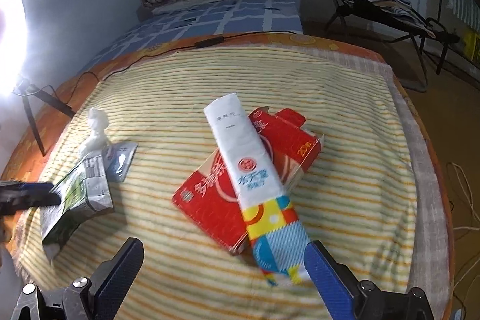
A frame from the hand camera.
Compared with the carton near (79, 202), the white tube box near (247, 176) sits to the right in the photo.
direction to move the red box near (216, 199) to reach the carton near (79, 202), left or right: left
